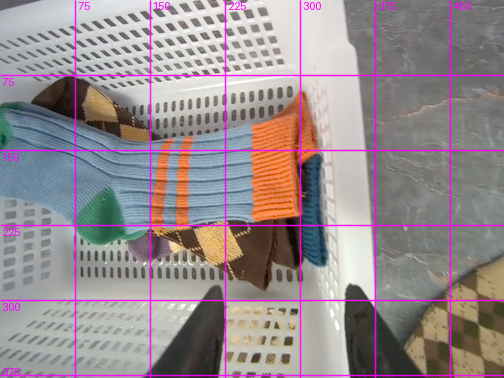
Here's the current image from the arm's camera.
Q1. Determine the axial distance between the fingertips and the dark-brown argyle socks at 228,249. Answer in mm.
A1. 101

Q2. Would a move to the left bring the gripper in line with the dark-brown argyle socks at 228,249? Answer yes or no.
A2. Yes.

